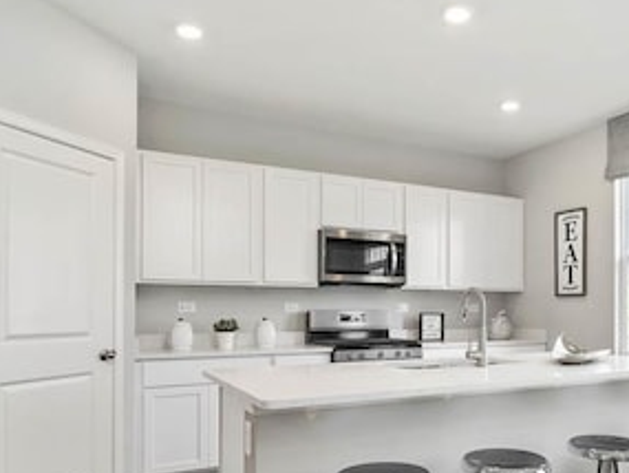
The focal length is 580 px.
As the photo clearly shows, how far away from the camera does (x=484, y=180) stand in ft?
19.5

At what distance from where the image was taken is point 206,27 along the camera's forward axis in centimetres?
361

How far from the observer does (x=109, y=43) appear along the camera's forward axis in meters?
3.86

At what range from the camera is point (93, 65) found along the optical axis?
3745 millimetres

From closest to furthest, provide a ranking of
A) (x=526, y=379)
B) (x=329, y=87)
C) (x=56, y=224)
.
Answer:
(x=526, y=379) → (x=56, y=224) → (x=329, y=87)

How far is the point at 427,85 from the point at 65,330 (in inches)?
109

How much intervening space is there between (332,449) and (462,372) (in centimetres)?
65

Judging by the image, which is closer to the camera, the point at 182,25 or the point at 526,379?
the point at 526,379

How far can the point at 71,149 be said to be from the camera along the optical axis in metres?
3.51

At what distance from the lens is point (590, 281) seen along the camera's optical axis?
15.3ft

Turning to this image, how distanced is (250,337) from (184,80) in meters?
1.97

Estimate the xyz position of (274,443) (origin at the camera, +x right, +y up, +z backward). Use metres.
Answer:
(-0.14, -0.76, -2.09)

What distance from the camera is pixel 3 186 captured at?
10.4ft

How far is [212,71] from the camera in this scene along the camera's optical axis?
4.24m

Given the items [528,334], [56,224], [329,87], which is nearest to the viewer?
[56,224]

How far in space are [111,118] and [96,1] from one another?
0.63 meters

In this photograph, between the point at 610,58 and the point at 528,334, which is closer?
the point at 610,58

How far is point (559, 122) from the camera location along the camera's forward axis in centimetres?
479

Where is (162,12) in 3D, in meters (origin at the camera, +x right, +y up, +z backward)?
(-0.75, 1.15, -3.49)

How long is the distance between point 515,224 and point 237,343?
9.46 feet

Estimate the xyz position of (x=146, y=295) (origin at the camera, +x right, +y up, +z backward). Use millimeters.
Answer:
(-1215, -477, -4662)

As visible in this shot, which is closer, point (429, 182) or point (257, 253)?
point (257, 253)

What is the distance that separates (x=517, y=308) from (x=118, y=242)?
147 inches
